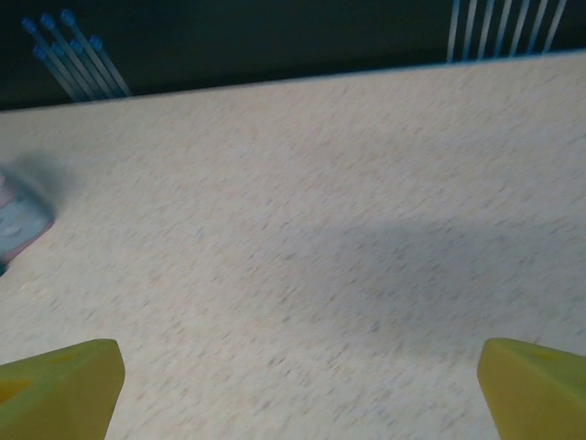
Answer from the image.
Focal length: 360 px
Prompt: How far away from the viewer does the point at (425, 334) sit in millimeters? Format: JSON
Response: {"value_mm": 274}

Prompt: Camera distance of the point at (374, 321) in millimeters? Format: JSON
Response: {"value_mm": 288}

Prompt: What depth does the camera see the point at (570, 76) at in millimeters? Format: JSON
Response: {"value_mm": 394}

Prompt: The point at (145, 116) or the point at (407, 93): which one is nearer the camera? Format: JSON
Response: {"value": "point at (407, 93)"}

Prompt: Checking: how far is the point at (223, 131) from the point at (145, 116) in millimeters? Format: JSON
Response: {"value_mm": 154}

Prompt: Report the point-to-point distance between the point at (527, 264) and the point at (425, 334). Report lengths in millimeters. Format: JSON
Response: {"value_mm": 103}

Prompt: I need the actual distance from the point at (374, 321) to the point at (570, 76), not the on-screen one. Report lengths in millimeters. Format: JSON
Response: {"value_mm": 358}

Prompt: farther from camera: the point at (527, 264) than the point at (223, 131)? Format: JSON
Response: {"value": false}

